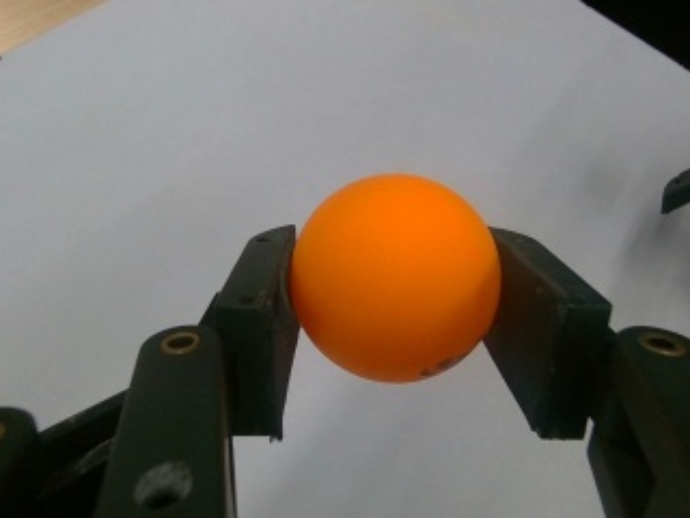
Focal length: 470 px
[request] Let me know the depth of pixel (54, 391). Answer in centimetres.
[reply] 20.6 centimetres.
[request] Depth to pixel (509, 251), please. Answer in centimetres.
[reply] 9.4 centimetres.
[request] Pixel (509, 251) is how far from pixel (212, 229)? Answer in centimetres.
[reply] 19.3 centimetres.
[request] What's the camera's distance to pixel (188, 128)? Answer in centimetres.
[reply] 27.8 centimetres.
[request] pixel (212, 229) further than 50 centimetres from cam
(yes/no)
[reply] No.
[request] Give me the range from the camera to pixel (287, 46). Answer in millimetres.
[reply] 324 millimetres.
